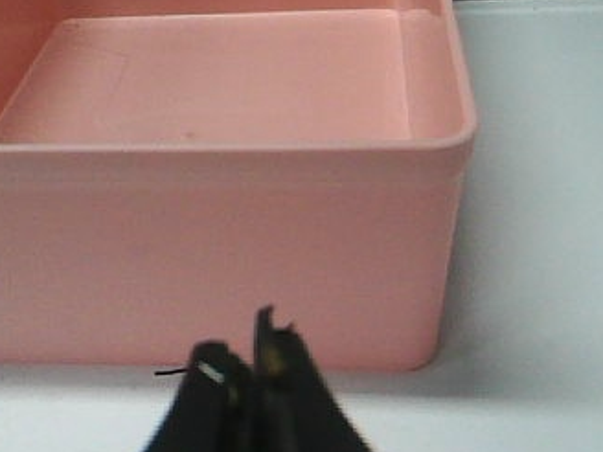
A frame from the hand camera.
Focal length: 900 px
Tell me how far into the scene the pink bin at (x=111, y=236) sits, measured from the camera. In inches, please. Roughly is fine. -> 11 in
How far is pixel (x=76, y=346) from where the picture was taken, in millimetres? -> 327 mm
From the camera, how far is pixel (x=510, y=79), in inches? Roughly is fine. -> 19 in
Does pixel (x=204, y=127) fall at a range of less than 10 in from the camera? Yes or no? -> no
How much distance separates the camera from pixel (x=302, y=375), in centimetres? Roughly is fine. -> 10 cm
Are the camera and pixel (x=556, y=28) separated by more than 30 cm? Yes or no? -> yes
